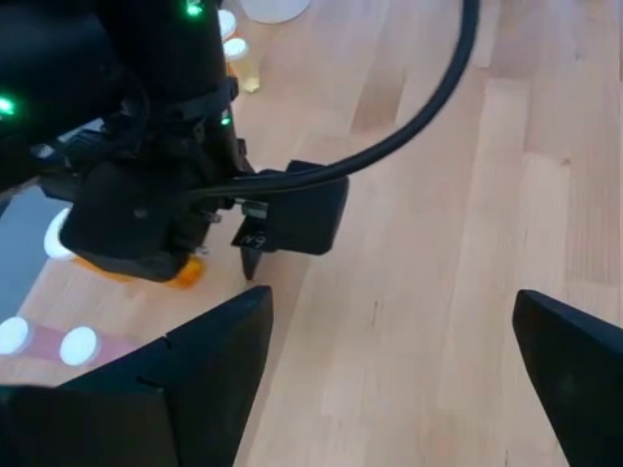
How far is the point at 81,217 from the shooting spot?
21.2 cm

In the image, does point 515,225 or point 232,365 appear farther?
point 515,225

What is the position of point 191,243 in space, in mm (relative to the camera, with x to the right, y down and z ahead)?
(-59, 5, 217)

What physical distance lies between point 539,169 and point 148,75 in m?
0.371

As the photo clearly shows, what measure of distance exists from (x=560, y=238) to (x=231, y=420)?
38.2 centimetres

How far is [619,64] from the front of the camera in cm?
43.9

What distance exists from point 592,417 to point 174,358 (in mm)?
74

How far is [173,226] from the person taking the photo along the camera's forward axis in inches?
8.13

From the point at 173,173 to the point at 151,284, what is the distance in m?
0.208

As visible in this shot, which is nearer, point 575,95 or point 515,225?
point 515,225

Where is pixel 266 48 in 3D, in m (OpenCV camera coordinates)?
(-0.057, -0.243, 0.561)

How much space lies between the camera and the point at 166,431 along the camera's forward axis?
0.207 ft

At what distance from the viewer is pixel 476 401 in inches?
13.06

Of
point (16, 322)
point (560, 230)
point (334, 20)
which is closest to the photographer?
point (16, 322)

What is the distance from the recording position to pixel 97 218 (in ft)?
0.690

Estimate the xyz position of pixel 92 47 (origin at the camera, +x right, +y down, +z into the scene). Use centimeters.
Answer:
(-8.1, -7.0, 16.6)

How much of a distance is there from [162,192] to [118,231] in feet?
0.087

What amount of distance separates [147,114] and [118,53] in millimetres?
29

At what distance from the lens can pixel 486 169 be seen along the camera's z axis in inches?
16.50

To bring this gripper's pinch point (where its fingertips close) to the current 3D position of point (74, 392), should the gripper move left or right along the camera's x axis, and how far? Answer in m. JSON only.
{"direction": "left", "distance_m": 0.047}

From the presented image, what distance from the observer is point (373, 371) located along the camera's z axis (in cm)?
36.1

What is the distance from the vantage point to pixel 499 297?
14.26 inches

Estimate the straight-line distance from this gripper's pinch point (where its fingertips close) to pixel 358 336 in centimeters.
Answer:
28.0

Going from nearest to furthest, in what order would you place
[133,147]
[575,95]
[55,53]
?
1. [55,53]
2. [133,147]
3. [575,95]

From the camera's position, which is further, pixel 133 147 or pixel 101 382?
pixel 133 147

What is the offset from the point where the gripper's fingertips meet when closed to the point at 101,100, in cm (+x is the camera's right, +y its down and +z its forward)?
(-10.5, -7.3, 6.9)

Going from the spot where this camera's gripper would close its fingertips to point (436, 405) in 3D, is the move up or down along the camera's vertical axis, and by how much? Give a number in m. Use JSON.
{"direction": "down", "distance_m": 0.123}
